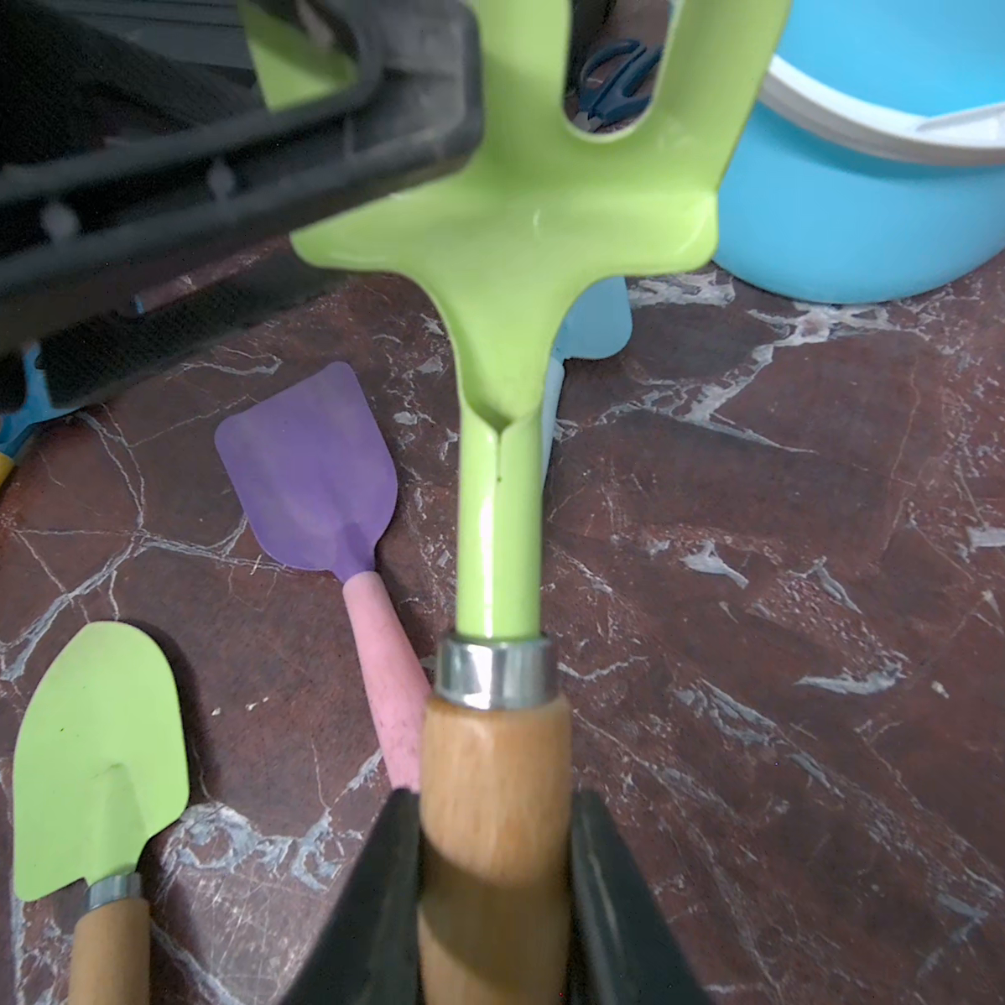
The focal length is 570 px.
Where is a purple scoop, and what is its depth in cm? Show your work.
Location: (301, 449)
Endpoints: (278, 393), (357, 573)
Apparent size = sqrt((357 - 278)**2 + (573 - 393)**2) = 197 px
True size ~ 9.6 cm
Distance from the camera = focal length * true size / apparent size = 570 * 9.6 / 197 = 27.8 cm
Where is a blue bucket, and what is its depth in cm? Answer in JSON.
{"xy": [844, 225], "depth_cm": 22.4}
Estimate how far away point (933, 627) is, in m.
0.210
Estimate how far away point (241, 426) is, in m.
0.274
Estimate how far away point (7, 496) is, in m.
0.306
